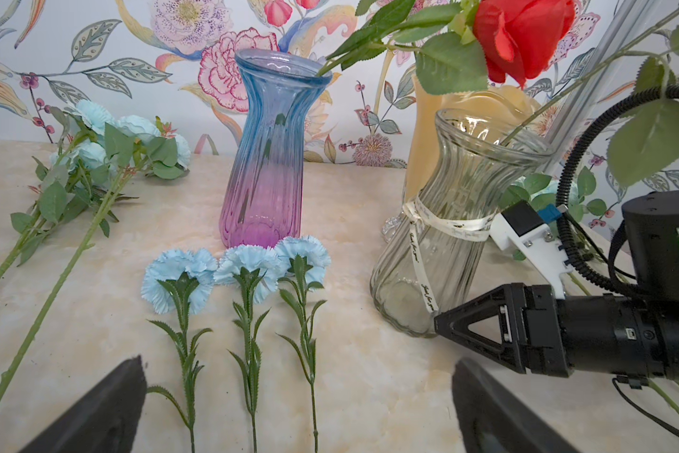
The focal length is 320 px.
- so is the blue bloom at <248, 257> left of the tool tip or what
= Yes.
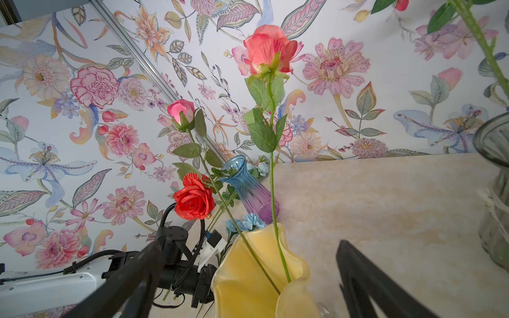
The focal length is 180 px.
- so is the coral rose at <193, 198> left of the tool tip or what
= Yes.
